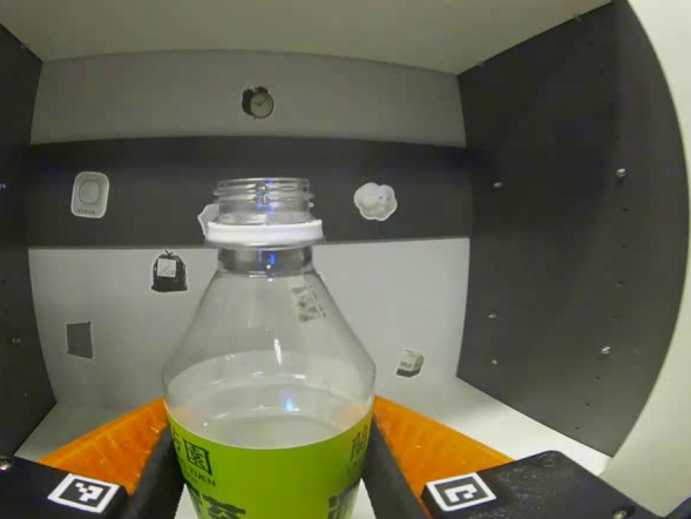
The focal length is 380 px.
Depth-wise, which is further back, the spot at <273, 462> or the spot at <568, 364>? Answer in a sentence.

The more distant is the spot at <568, 364>.

I'd like the distance from the camera to the spot at <140, 65>. Tell me briefly.

Estimated at 28.3 cm.

Determine the distance from the spot at <415, 82> to the spot at <14, 270>. Tell me briefly.

About 48.3 cm.

